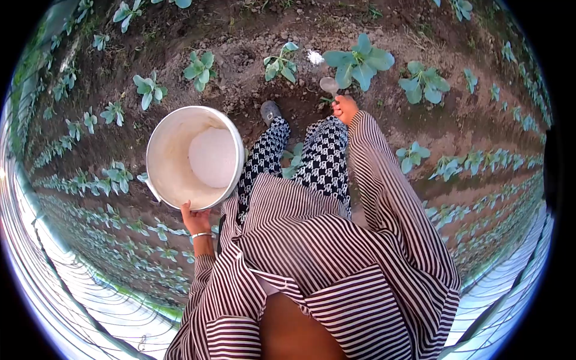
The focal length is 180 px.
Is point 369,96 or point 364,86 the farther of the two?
point 369,96

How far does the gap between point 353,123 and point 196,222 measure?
0.50m

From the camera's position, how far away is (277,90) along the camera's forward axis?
3.245ft

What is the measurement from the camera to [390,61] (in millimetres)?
630

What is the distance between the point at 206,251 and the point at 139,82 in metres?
1.04

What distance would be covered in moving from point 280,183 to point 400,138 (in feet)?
3.35

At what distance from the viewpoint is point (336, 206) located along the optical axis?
44.0cm

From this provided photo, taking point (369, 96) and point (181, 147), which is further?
point (369, 96)

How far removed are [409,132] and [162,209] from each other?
7.315ft

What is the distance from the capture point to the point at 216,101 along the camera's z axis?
3.351 ft

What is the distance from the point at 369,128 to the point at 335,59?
53.7 centimetres

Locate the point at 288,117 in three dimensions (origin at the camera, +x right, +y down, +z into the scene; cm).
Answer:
(6.5, -33.2, 111.1)

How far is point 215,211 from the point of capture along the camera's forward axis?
731 millimetres

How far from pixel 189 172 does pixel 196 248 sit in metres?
0.40

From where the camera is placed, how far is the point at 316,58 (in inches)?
29.18

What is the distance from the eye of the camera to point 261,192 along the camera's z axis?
468 mm

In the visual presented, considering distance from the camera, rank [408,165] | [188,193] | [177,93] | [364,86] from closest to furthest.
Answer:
[188,193] < [364,86] < [177,93] < [408,165]

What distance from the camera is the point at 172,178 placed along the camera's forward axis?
0.59 meters

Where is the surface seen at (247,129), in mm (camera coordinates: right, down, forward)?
(-194, -271, 1157)

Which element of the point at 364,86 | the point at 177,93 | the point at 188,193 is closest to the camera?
the point at 188,193

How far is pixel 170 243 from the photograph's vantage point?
1793 mm

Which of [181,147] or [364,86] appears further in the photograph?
[364,86]

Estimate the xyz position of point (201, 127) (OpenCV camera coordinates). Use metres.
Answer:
(-0.290, -0.168, 0.646)
